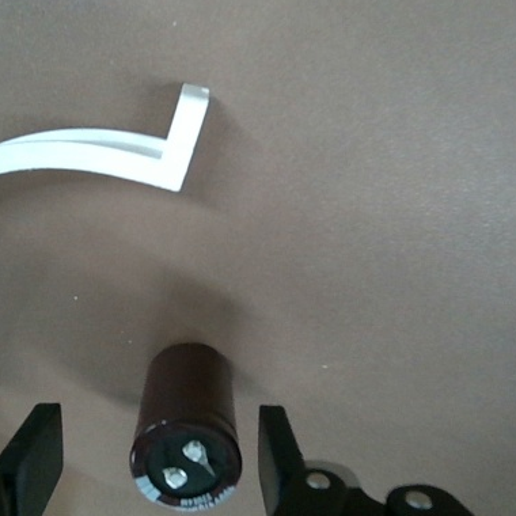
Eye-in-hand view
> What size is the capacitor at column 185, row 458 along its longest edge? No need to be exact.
5 cm
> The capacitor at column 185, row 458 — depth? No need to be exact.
14 cm
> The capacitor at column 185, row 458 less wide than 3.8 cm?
yes
